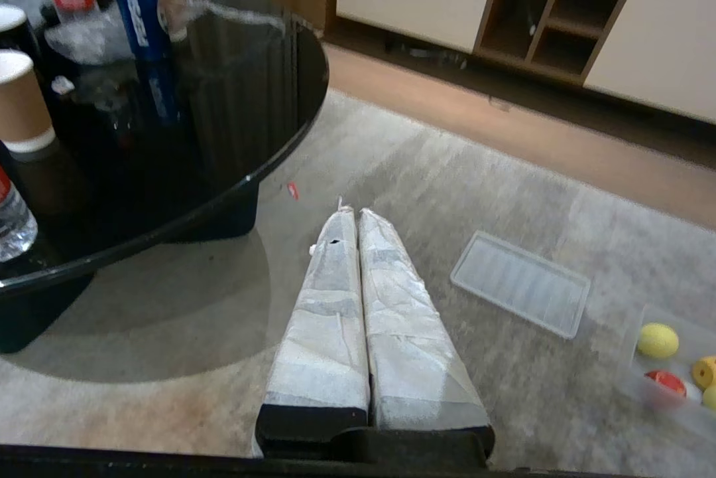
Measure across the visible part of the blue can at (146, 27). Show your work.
Real span ≈ 5.6 cm
Opposite edges: (126, 33), (161, 23)
Span in pixels = sqrt((161 - 126)^2 + (33 - 23)^2) = 36 px
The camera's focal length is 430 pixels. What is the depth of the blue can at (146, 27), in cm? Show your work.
Distance from the camera = focal length * real span / span in pixels = 430 * 5.6 / 36 = 66.9 cm
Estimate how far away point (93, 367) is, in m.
0.796
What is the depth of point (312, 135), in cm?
130.9
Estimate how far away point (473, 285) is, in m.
0.936
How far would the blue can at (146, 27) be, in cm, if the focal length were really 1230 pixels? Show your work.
Distance from the camera = focal length * real span / span in pixels = 1230 * 5.6 / 36 = 191.3 cm
